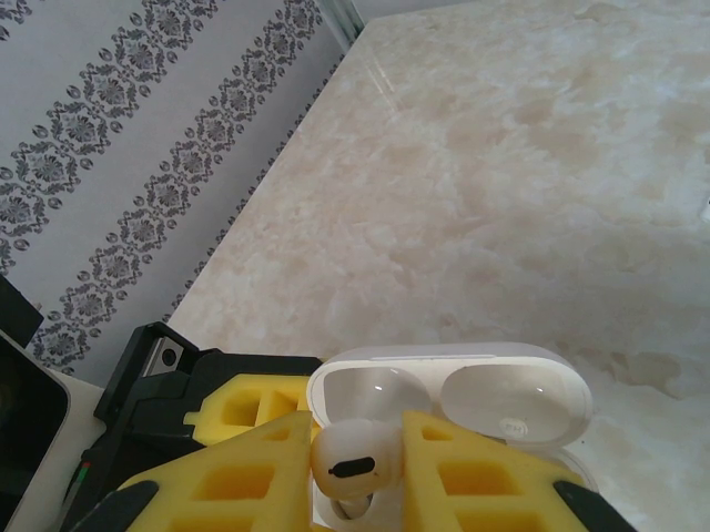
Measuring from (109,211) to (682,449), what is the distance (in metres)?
0.627

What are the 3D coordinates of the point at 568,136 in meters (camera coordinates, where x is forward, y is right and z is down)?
(0.410, 0.202, -0.127)

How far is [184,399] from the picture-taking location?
0.399ft

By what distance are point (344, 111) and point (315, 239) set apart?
22.1 centimetres

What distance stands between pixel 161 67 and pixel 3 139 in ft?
0.668

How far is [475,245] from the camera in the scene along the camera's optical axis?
40.3cm

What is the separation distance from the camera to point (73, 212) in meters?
0.534

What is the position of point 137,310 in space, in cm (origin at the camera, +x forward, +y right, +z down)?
(62.0, -31.2, 5.7)

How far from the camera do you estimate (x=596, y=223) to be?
355 millimetres

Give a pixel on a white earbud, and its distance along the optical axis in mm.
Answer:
(355,458), 80 mm

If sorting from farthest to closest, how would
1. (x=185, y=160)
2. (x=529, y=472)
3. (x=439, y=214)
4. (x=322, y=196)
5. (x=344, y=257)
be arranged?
(x=185, y=160) → (x=322, y=196) → (x=344, y=257) → (x=439, y=214) → (x=529, y=472)

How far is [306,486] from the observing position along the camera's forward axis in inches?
2.76

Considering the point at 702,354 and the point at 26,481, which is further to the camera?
the point at 702,354

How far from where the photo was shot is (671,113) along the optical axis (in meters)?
0.369

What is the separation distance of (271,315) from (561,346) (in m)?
0.301

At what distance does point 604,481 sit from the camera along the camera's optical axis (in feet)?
0.888

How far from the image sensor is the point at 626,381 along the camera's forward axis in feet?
0.954

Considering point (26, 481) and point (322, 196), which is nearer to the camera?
point (26, 481)
